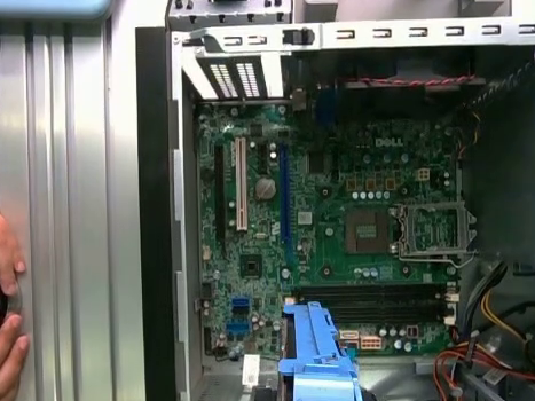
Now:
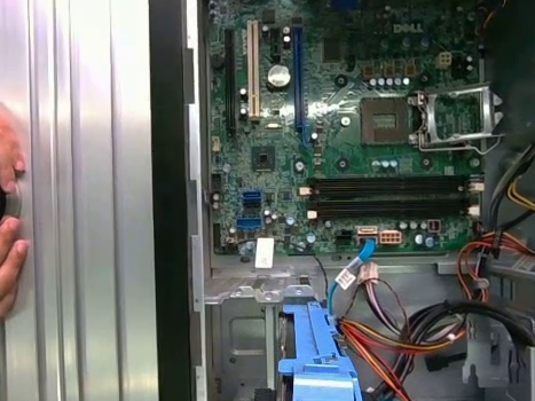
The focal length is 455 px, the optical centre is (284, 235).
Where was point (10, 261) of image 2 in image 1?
[13, 358]
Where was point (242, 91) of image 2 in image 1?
[231, 202]
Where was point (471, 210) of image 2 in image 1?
[447, 320]
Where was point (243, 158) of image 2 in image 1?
[232, 265]
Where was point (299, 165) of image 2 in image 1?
[285, 272]
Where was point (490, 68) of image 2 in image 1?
[468, 178]
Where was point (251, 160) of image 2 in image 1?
[240, 268]
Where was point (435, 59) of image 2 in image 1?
[415, 172]
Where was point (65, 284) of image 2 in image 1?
[64, 378]
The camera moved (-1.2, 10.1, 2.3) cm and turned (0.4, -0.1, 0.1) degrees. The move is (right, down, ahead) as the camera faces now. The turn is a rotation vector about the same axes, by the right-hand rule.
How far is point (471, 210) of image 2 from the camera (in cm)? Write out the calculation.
In image 1: (447, 320)
Lens distortion: small
Corrected for the turn = (447, 320) rotated by (-0.4, 0.1, -0.1) degrees = (448, 323)
Shift in y = 323 − 210 = 113 px
Pixels from centre = 323 − 235 = 88 px
Depth = (focal length × move down − pixels from centre × move ahead) / shift = (455 × 10.1 − 88 × 2.3) / 113 = (4595.5 − 202.4) / 113 = 4393.1 / 113 = 38.9 cm
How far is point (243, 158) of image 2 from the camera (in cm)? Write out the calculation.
In image 1: (232, 265)
Lens distortion: small
Corrected for the turn = (232, 265) rotated by (-0.4, 0.1, -0.1) degrees = (233, 268)
Shift in y = 268 − 158 = 110 px
Pixels from centre = 268 − 235 = 33 px
Depth = (focal length × move down − pixels from centre × move ahead) / shift = (455 × 10.1 − 33 × 2.3) / 110 = (4595.5 − 75.9) / 110 = 4519.6 / 110 = 41.1 cm
